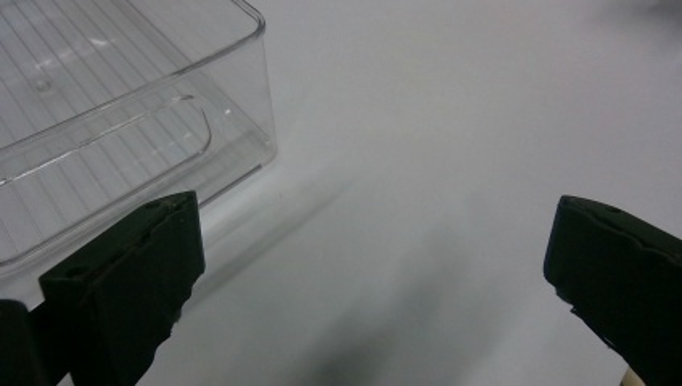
Is point (640, 279) nearer the camera than point (647, 81) is? Write 1 for yes and 0 for no.
1
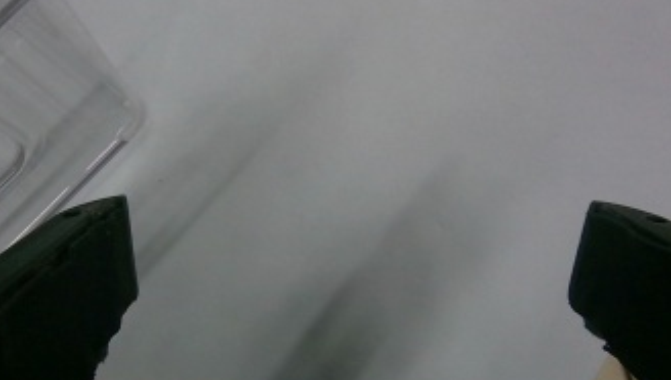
Is point (551, 80) nearer the camera than point (86, 158) is? Write 1 for yes and 0 for no.
0
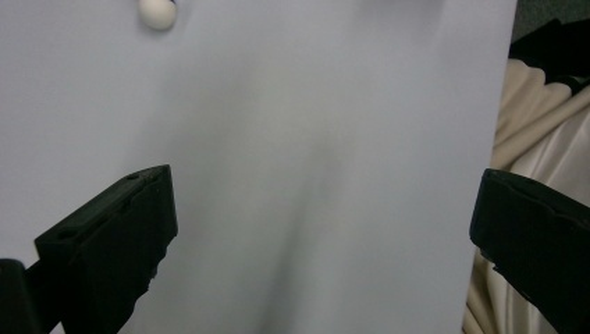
Is point (523, 223) nearer the camera than point (223, 255) is? Write 1 for yes and 0 for no.
1
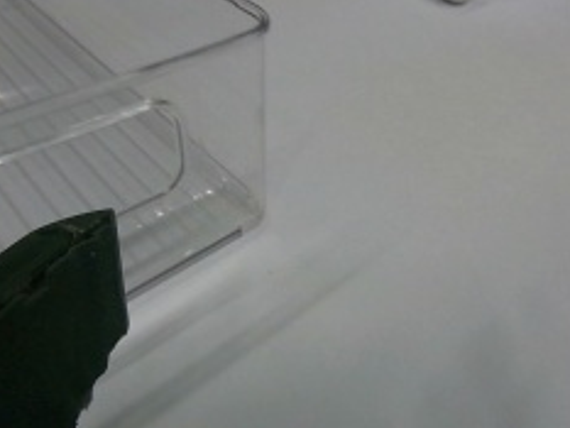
Is point (556, 81) nearer the camera than point (510, 145) is? Write 1 for yes and 0 for no.
0
